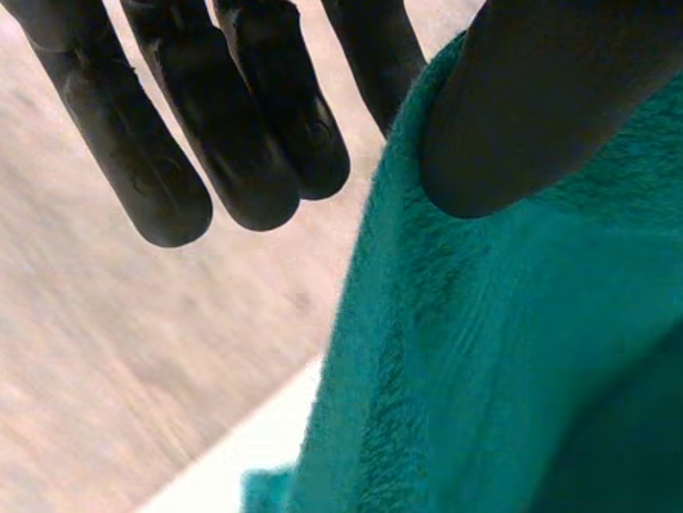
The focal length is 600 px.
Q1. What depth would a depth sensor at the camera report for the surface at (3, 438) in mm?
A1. 576

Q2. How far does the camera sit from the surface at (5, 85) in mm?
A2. 603

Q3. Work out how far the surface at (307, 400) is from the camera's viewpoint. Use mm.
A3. 648

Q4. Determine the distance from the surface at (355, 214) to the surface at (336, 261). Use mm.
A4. 68

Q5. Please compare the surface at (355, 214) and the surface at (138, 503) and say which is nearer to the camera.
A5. surface at (138, 503)

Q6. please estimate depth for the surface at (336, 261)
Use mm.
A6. 760

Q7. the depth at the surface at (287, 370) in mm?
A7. 716

